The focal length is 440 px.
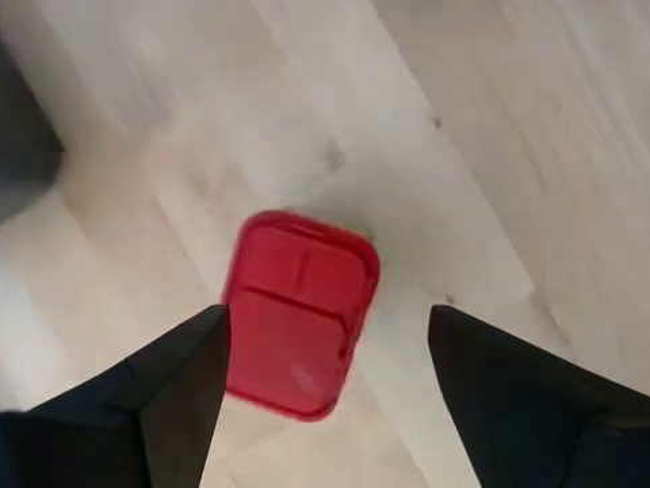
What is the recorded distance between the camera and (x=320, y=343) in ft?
0.463

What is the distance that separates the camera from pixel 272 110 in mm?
217

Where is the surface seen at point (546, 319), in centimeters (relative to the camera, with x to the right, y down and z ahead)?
(10.5, 3.6, 21.5)

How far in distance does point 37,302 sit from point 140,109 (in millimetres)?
125

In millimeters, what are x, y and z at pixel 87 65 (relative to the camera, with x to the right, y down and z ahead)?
(-126, -94, 223)

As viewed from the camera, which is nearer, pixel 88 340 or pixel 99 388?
pixel 99 388

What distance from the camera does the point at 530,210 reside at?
0.211 metres

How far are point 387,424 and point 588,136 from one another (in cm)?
16.7

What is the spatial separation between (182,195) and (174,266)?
3.8 cm

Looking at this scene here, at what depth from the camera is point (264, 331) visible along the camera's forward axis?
142 millimetres

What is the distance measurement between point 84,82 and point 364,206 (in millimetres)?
162

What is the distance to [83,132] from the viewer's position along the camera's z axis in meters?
0.226

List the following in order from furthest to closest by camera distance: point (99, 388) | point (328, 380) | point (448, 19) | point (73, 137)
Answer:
1. point (73, 137)
2. point (448, 19)
3. point (328, 380)
4. point (99, 388)

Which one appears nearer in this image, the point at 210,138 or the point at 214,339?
the point at 214,339

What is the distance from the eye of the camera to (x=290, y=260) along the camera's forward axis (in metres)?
0.140

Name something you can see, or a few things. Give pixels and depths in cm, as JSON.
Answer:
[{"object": "red lid", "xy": [297, 308], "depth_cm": 14.0}]

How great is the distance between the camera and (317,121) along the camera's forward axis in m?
0.215

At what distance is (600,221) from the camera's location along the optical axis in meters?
0.209
